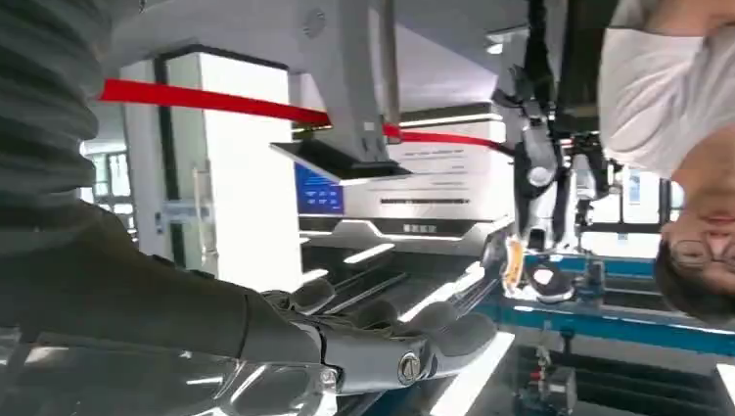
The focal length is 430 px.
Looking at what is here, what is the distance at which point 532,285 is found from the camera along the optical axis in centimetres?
210.6

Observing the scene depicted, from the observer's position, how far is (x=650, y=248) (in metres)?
7.006

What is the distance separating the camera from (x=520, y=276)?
7.112ft

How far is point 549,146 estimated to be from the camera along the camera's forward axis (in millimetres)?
1742
